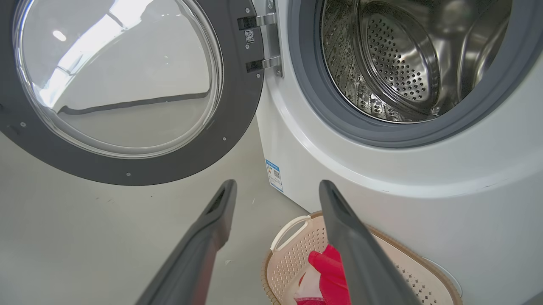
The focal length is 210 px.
the spot at pixel <461, 51> camera distance (mm): 486
farther from viewpoint the spot at pixel <416, 64> vs the spot at pixel <58, 116>: spot at pixel <416, 64>
the spot at pixel <403, 163> camera range (mm): 334
distance the spot at pixel <466, 29> to the spot at pixel <403, 163> (mm): 413
lens-to-spot at pixel <466, 29> distance (mm): 461
measured distance the spot at pixel <259, 289> to the spot at pixel <250, 245> (mm): 118
farther from viewpoint the spot at pixel <259, 289> vs the spot at pixel <250, 245>: spot at pixel <250, 245>
d(the spot at pixel <416, 64>, the spot at pixel <58, 116>) (mm): 802
